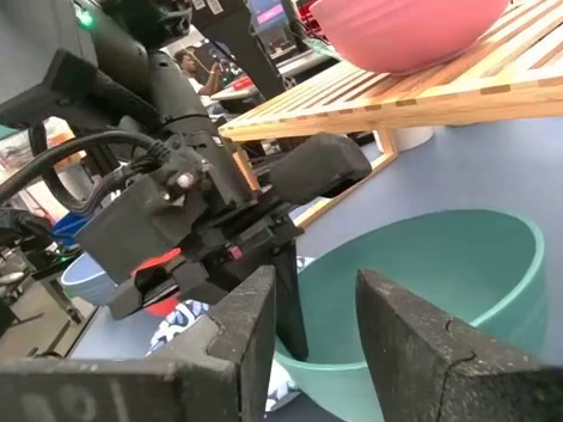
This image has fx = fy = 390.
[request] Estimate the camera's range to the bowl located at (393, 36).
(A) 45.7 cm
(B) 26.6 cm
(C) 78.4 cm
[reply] B
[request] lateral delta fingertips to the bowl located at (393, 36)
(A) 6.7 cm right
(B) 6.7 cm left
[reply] A
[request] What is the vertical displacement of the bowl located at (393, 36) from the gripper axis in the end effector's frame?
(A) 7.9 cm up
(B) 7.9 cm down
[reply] A
